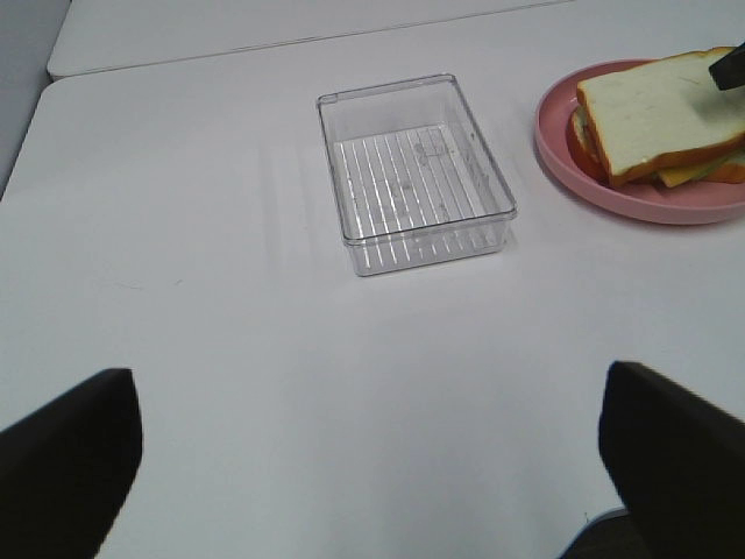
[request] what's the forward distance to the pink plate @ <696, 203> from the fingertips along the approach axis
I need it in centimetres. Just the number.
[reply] 35.2
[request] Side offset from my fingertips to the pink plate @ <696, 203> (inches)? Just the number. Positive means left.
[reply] -10.7
